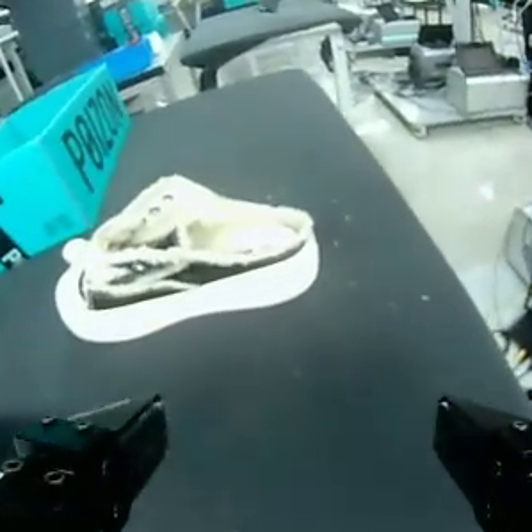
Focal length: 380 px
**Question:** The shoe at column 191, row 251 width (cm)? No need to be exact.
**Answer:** 13

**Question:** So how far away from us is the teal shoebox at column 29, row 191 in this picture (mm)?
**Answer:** 395

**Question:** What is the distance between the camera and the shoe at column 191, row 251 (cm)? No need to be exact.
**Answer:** 27

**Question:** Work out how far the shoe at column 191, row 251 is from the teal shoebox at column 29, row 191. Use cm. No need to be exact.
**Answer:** 32

